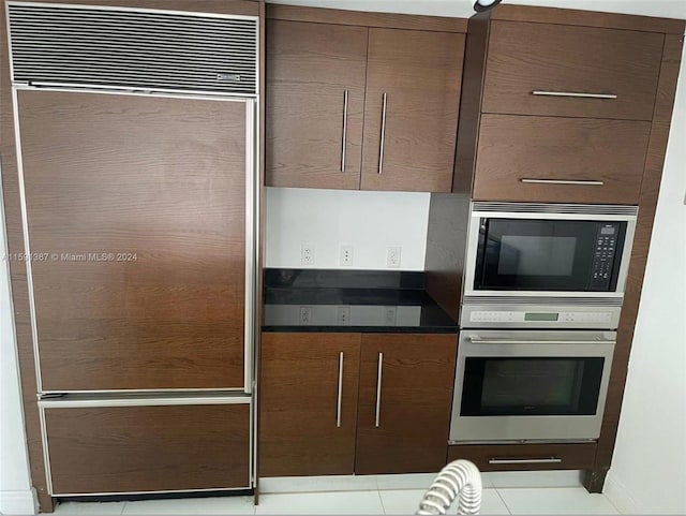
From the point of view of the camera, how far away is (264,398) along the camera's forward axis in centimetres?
180

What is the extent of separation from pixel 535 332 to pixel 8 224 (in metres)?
2.01

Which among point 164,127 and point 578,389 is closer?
point 164,127

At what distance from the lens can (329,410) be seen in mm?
1835

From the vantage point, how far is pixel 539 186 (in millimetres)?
1725

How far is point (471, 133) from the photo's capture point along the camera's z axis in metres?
1.74

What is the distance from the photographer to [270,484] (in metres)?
1.96

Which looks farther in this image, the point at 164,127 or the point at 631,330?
the point at 631,330

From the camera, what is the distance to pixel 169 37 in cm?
149

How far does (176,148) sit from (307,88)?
0.57m

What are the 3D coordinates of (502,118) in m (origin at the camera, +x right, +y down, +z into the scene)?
(0.60, -0.52, 1.68)

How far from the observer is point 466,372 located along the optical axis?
184cm

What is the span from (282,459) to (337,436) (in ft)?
0.81

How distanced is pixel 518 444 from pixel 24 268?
2.06 meters

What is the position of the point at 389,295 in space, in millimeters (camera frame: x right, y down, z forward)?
(229, 184, 2199)

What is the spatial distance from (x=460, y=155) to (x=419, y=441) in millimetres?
1207

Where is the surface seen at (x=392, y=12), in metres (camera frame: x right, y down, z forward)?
(0.19, -0.95, 1.73)

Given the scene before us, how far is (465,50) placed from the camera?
1.81 metres

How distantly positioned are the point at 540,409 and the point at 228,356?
1.32 meters

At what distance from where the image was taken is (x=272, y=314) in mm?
1872
